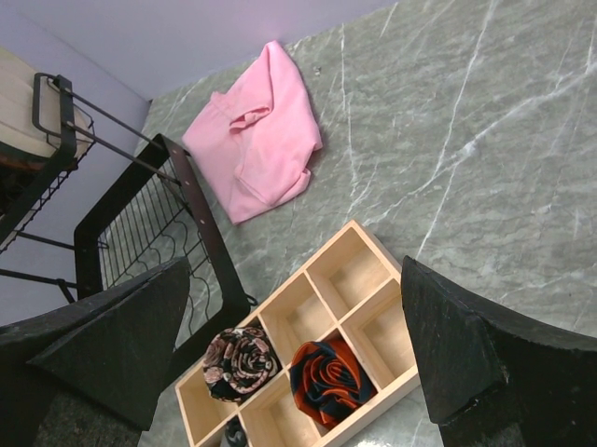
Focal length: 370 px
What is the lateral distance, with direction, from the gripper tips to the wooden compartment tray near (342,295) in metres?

0.047 right

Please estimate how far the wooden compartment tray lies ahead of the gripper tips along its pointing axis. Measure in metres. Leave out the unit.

0.125

